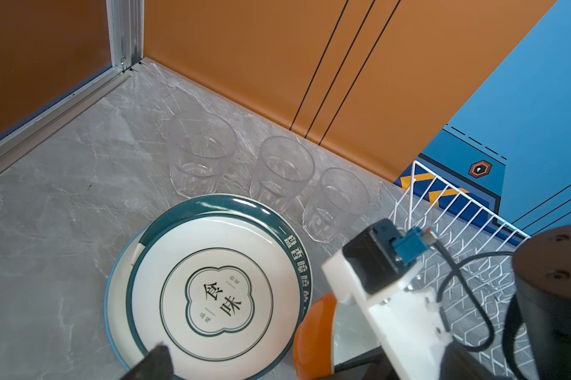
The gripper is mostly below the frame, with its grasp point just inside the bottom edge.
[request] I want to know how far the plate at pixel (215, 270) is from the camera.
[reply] The range from the camera to the plate at pixel (215, 270) is 12.6 inches.
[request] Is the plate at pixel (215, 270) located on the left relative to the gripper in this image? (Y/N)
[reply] Y
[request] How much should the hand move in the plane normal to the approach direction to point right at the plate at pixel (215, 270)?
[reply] Aligning the claw with the plate at pixel (215, 270) in the gripper's frame takes 4.1 inches left and 4.7 inches down.
